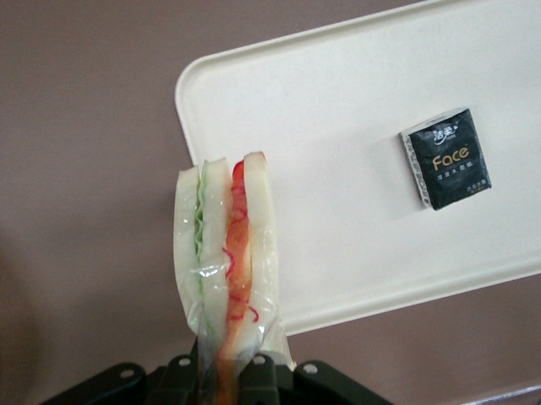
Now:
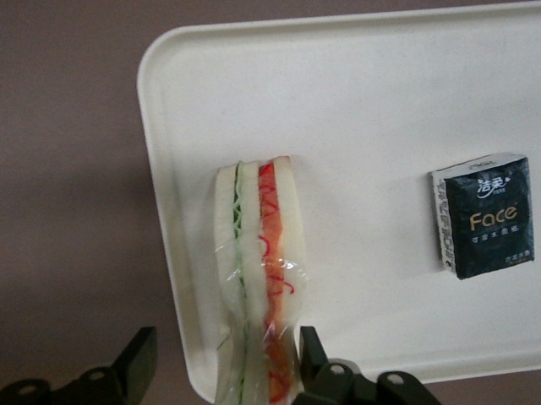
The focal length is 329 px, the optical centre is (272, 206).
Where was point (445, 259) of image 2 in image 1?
[424, 198]
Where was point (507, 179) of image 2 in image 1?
[455, 127]
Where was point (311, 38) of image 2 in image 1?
[293, 48]
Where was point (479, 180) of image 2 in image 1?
[434, 131]
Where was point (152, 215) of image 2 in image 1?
hidden
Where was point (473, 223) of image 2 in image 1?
[436, 164]
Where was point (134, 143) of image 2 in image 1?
[178, 145]
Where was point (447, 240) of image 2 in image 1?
[421, 182]
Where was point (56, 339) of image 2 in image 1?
[139, 301]
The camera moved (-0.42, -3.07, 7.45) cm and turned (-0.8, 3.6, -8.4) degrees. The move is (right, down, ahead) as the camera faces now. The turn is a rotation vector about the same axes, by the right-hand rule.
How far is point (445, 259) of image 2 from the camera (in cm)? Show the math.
Same point in image 1: (424, 198)
Lens distortion: small
With the camera's turn undone = (424, 198) rotated by (0.8, -3.6, 8.4) degrees = (400, 214)
Parallax in x = 400 − 445 = -45 px
Pixels from centre = 400 − 272 = 128 px
Depth = (focal length × move right − pixels from centre × move ahead) ÷ parallax = (329 × (-0.42) − 128 × 7.45) ÷ (-45) = (-138.18 − 953.6) ÷ (-45) = -1091.78 ÷ (-45) = 24.3 cm
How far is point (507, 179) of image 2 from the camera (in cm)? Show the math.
Same point in image 1: (455, 127)
Lens distortion: small
With the camera's turn undone = (455, 127) rotated by (0.8, -3.6, 8.4) degrees = (439, 150)
Parallax in x = 439 − 507 = -68 px
Pixels from centre = 439 − 272 = 167 px
Depth = (focal length × move right − pixels from centre × move ahead) ÷ parallax = (329 × (-0.42) − 167 × 7.45) ÷ (-68) = (-138.18 − 1244.15) ÷ (-68) = -1382.33 ÷ (-68) = 20.3 cm
